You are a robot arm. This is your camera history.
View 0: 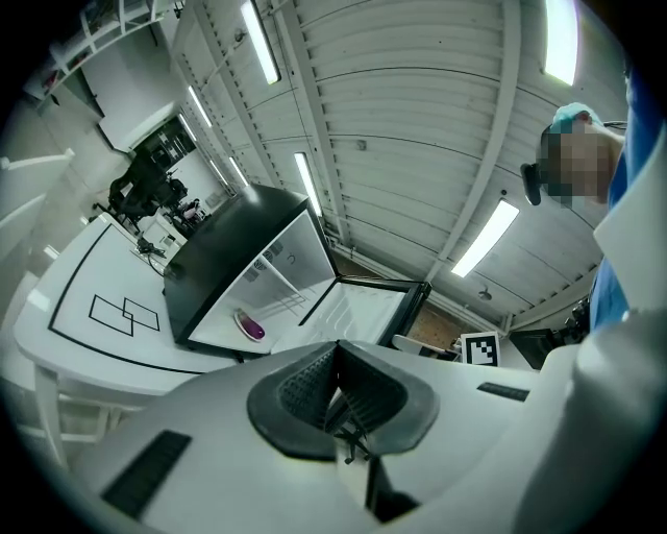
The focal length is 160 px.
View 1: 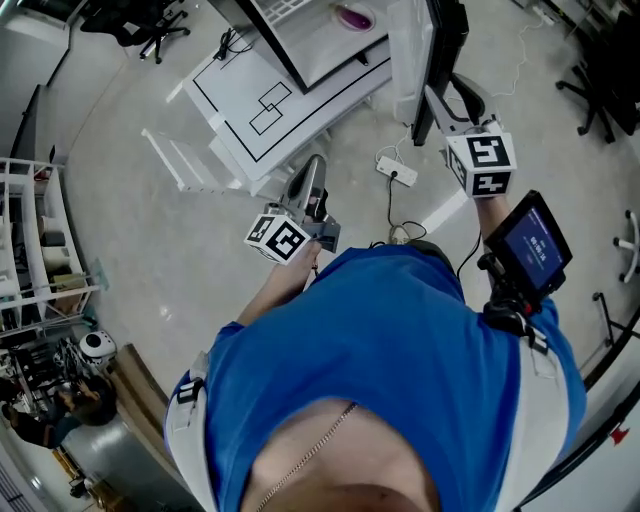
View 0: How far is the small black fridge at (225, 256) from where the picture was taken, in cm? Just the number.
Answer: 32.8
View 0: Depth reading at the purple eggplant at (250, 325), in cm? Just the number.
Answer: 52.2
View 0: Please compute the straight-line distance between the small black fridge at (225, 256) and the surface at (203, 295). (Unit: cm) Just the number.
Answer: 10.1
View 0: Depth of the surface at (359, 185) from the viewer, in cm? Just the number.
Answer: 230.8
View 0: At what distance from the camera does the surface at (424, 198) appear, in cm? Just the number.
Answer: 178.3
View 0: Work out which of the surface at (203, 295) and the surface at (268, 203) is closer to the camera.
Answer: surface at (203, 295)
